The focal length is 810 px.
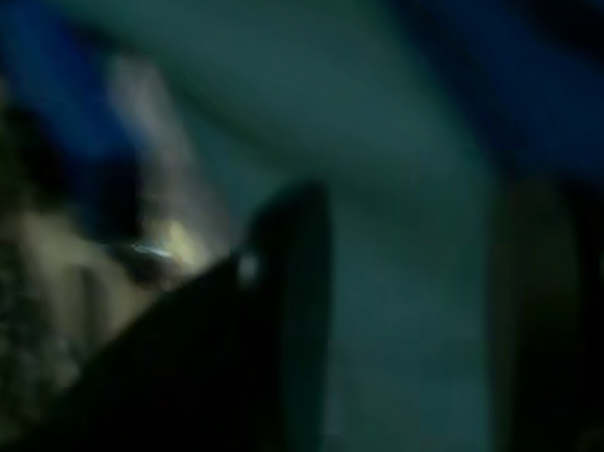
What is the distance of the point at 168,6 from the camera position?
38.3 cm

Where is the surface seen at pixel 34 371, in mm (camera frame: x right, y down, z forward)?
(-300, 170, 976)

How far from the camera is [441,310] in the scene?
0.811ft

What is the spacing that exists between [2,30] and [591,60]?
405 millimetres

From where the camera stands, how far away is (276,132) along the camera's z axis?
320 millimetres

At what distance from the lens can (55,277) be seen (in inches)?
30.89

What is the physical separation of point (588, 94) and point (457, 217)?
0.208 ft

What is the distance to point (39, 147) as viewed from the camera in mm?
491

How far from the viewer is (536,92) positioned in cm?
19.0

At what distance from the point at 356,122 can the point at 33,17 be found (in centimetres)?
28.3

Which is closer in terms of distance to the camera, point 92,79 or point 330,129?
point 330,129

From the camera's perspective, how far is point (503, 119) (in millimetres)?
202

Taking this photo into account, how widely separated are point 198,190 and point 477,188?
0.208m

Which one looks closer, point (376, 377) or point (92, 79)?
point (376, 377)

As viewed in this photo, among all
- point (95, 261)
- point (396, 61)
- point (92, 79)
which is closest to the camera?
point (396, 61)

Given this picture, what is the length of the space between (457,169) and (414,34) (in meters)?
0.039

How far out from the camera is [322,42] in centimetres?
27.5

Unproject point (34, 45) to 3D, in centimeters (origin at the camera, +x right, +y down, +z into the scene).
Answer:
(-13.8, -9.4, 47.3)

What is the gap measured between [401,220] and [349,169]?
31mm

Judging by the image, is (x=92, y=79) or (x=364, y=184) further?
(x=92, y=79)

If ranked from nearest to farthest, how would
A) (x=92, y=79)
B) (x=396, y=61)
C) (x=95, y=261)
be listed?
(x=396, y=61), (x=92, y=79), (x=95, y=261)

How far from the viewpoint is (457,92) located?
0.215m

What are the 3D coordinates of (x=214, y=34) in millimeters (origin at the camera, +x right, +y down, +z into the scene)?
(-33, -76, 346)
